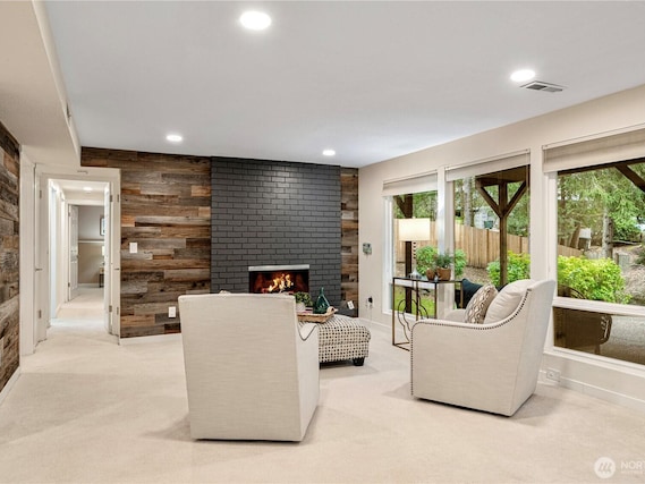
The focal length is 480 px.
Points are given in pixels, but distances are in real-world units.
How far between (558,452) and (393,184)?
417 cm

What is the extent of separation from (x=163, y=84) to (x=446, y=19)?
2.02m

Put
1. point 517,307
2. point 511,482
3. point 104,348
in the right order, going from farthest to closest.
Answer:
point 104,348 → point 517,307 → point 511,482

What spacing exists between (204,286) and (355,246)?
225cm

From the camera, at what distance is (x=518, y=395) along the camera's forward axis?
3.21 m

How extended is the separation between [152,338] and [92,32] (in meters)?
4.09

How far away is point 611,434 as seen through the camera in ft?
9.55

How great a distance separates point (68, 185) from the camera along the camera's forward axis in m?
8.11

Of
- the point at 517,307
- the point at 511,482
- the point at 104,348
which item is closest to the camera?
the point at 511,482

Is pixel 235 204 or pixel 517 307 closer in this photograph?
pixel 517 307

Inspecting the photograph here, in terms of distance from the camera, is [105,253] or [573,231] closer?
[573,231]

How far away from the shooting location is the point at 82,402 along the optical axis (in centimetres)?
360

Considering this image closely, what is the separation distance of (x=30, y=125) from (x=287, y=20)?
2.41 meters

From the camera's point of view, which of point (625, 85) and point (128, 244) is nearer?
point (625, 85)

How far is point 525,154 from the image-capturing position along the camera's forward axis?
434 centimetres

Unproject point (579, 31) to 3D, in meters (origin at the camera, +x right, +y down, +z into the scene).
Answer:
(1.36, -1.11, 2.50)

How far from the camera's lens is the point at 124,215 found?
577 cm

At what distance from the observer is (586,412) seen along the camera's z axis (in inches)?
130

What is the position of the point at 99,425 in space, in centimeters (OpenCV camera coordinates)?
(-144, 119, 314)

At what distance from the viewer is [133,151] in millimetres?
5803

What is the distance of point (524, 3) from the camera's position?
2.22 metres

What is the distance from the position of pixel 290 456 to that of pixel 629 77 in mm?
3259

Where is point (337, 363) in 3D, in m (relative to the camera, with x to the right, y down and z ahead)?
(0.14, 1.18, 4.65)
